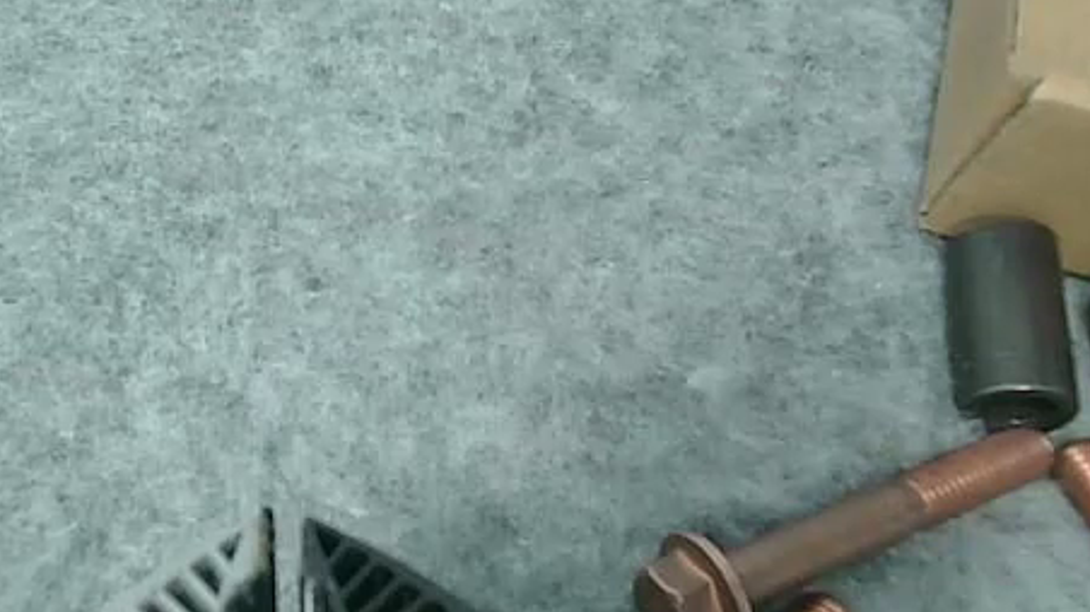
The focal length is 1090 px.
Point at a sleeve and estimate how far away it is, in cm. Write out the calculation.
Position in the image: (1006, 324)
Endpoints: (997, 223), (1017, 427)
Span in the image = sqrt((1017 - 997)^2 + (427 - 223)^2) = 205 px
Actual span: about 3.4 cm
Depth = focal length * actual span / span in the image = 1090 * 3.4 / 205 = 18.1 cm
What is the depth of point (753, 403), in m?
0.176
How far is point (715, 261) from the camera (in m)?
0.188
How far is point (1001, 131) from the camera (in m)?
0.171
